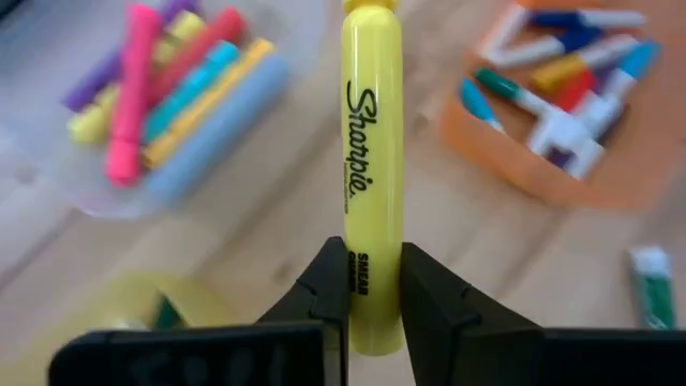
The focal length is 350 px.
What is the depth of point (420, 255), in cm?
9.3
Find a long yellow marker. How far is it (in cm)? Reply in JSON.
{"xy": [370, 33], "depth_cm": 11.2}
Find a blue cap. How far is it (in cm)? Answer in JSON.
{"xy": [577, 38], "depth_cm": 28.6}
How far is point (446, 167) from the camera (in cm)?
28.6
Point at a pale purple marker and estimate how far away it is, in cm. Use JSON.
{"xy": [105, 73], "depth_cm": 26.8}
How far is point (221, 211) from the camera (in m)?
0.281
